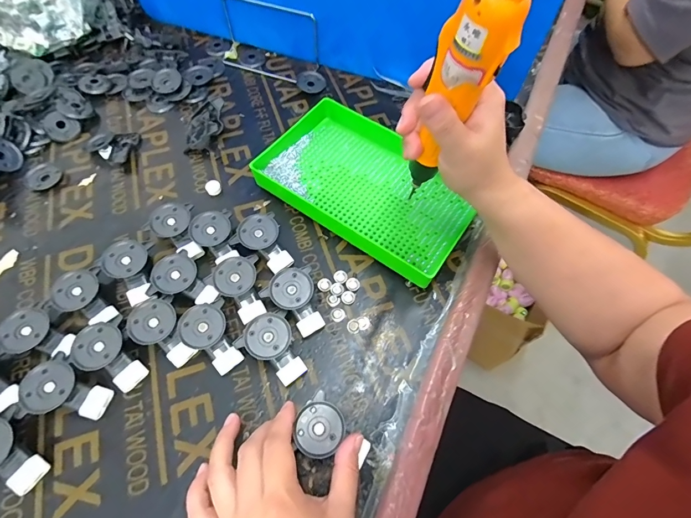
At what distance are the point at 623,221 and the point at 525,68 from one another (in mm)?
580

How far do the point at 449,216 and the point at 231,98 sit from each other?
357mm

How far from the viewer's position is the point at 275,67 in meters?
0.56

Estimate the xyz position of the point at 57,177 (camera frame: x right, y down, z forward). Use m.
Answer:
(-0.362, -0.103, 0.463)

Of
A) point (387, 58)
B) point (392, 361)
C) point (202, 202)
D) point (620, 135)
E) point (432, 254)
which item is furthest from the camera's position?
point (620, 135)

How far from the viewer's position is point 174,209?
0.41 meters

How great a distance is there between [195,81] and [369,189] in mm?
319

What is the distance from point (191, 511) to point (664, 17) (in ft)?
2.92

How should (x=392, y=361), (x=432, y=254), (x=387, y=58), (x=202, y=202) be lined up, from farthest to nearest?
(x=387, y=58) → (x=202, y=202) → (x=432, y=254) → (x=392, y=361)

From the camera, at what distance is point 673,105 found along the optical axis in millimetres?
692

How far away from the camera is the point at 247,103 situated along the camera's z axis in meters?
0.53

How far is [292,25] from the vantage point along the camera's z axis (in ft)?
1.72

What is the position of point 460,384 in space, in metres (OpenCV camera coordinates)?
(0.321, 0.351, 1.022)

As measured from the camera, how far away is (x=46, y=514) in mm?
299

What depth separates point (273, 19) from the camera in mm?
529

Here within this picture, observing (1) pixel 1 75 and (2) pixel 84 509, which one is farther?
(1) pixel 1 75

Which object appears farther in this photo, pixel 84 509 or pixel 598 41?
pixel 598 41

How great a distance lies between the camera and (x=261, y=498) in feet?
0.81

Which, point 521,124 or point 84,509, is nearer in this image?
point 84,509

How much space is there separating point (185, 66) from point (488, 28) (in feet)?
1.67

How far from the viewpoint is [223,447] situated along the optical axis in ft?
0.92

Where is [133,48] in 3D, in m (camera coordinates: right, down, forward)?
(-0.324, -0.322, 0.562)
